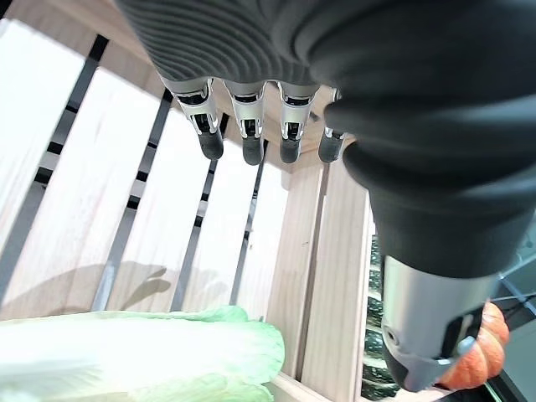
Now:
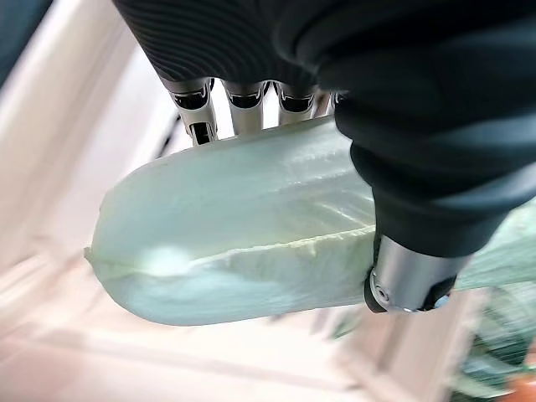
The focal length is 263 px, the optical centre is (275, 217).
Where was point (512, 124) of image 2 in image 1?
moved
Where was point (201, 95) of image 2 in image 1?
on the gripper
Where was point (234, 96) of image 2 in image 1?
on the gripper
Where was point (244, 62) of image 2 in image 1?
on the gripper
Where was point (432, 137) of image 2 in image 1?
on the gripper
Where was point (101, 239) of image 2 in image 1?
out of view
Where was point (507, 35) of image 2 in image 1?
on the gripper
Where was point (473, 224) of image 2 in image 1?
on the gripper
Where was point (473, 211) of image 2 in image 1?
on the gripper
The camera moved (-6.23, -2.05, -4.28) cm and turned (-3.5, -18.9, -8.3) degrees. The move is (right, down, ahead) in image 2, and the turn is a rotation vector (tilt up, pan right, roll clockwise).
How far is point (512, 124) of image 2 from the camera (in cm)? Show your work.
In image 1: it moved, so can't triangulate
Estimated depth ~ 4.5 cm
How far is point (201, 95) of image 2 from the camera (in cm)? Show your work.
In image 1: it moves with the camera, so can't triangulate
Estimated depth ~ 11.9 cm
